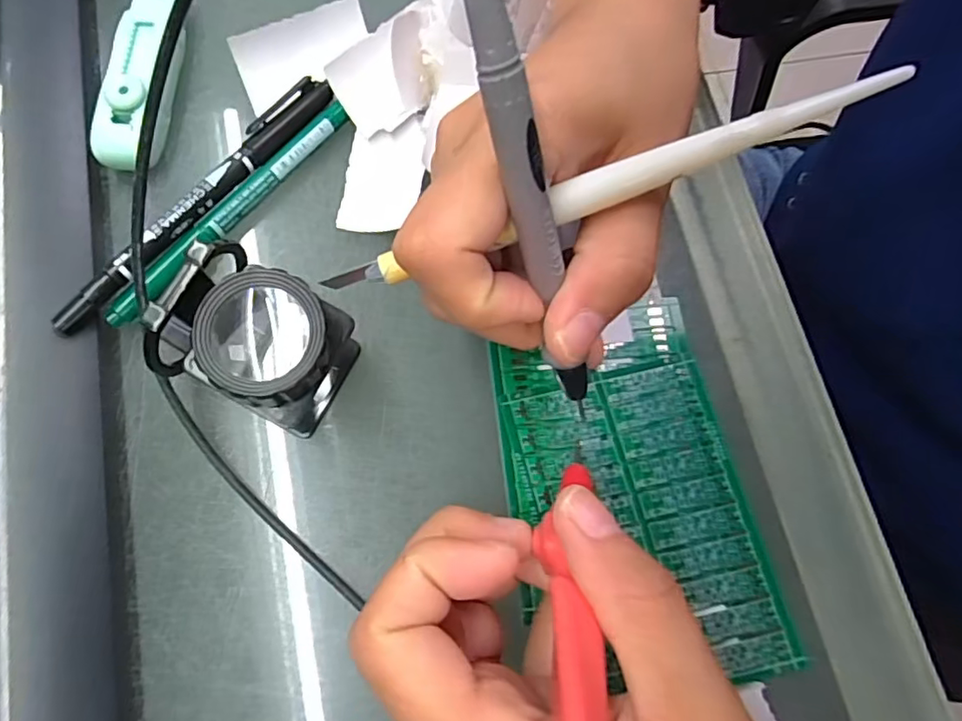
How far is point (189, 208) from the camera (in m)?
0.214
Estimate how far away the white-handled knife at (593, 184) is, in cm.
14.9
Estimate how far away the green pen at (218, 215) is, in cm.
22.4
